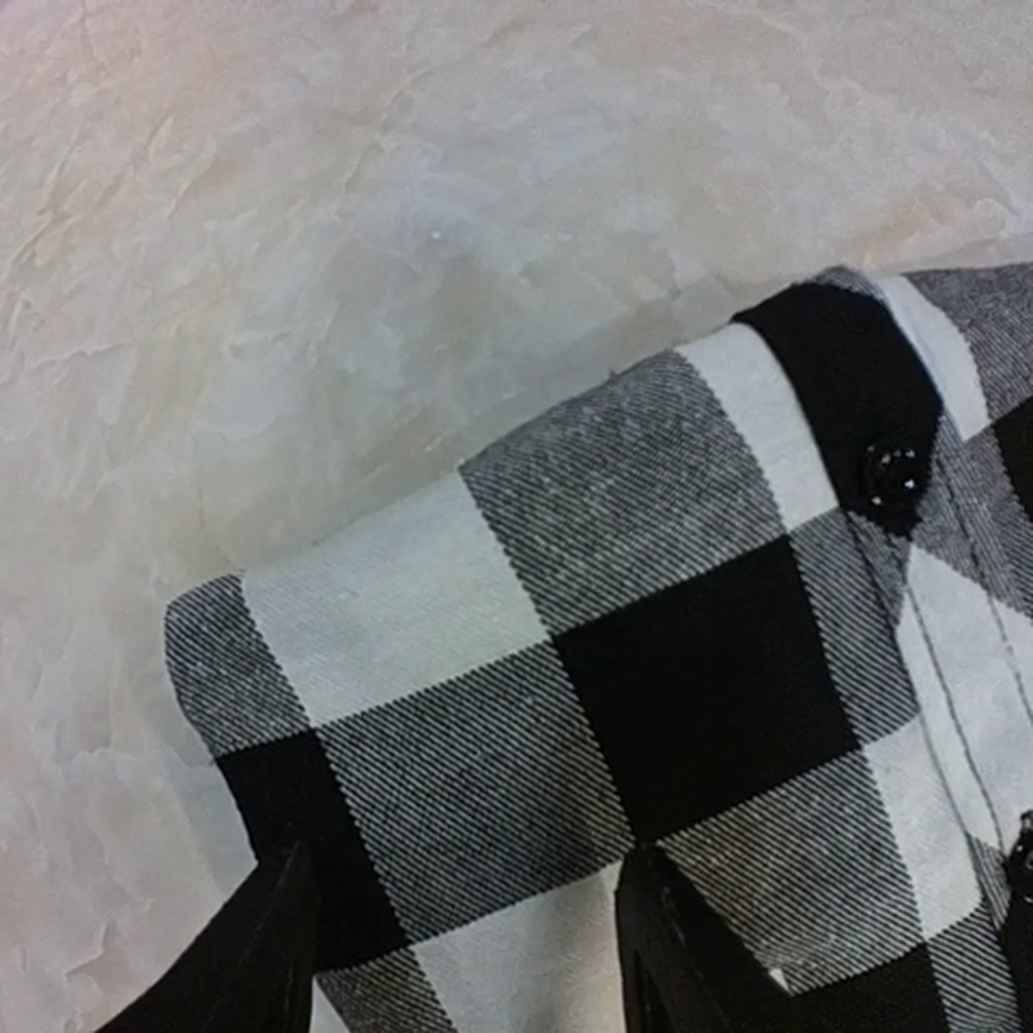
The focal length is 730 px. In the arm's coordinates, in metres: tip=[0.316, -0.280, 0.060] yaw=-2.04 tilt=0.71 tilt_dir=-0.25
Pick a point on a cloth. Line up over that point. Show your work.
Cloth: at (793, 612)
Going straight down, the gripper lands at: (477, 868)
Offset right in the image ≈ 0.048 m
Offset up in the image ≈ 0.038 m
Image right, in the arm's axes = (cos(yaw), sin(yaw)) = (cos(-2.04), sin(-2.04)) = (-0.452, -0.892)
Image up, in the arm's axes = (-sin(yaw), cos(yaw)) = (0.892, -0.452)
Move = offset right × image right + offset up × image up = 0.048 × (-0.452, -0.892) + 0.038 × (0.892, -0.452) = (0.012, -0.060) m
Goal = tip + move = (0.316, -0.280) + (0.012, -0.060) = (0.328, -0.340) m
Length of the move = √(0.012² + (-0.060)²) = 0.061 m
Lined up already (within 0.02 m)? 0.061 ≥ 0.02, so no
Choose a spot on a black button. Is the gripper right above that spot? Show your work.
Black button: at (896, 468)
Going straight down, the gripper lands at: (477, 868)
Offset right in the image ≈ 0.068 m
Offset up in the image ≈ 0.059 m
Image right, in the arm's axes = (cos(yaw), sin(yaw)) = (cos(-2.04), sin(-2.04)) = (-0.452, -0.892)
Image up, in the arm's axes = (-sin(yaw), cos(yaw)) = (0.892, -0.452)
Move = offset right × image right + offset up × image up = 0.068 × (-0.452, -0.892) + 0.059 × (0.892, -0.452) = (0.022, -0.087) m
Goal = tip + move = (0.316, -0.280) + (0.022, -0.087) = (0.338, -0.367) m
Length of the move = √(0.022² + (-0.087)²) = 0.090 m
Lined up (within 0.02 m)? 0.090 ≥ 0.02, so no
